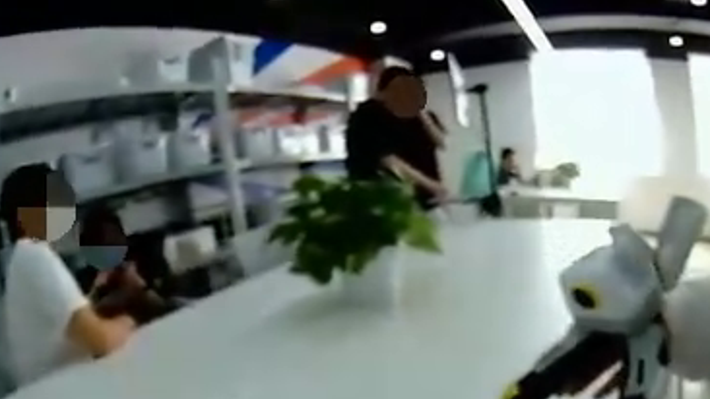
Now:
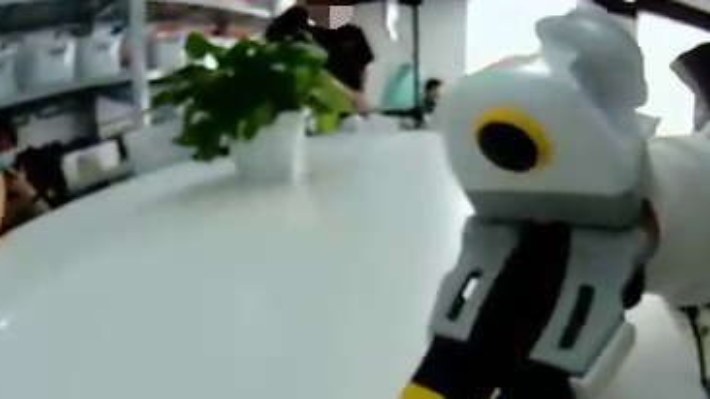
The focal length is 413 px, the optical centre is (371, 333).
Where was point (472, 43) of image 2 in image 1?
[539, 109]
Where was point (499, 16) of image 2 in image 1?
[560, 76]
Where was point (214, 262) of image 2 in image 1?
out of view
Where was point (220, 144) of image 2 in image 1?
[331, 274]
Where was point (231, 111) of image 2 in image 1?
[340, 247]
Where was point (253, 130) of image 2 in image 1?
[360, 264]
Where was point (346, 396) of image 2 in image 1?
out of view
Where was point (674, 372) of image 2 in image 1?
out of view
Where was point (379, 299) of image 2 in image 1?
out of view
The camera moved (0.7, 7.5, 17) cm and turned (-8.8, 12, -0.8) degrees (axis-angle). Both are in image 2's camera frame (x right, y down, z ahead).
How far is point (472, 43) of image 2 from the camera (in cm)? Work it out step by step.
Same point in image 1: (539, 109)
Lens distortion: too large to triangulate
Depth ≈ 389.4 cm
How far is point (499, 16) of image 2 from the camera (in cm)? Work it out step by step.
Same point in image 1: (560, 76)
Lens distortion: too large to triangulate
Depth ≈ 359.7 cm
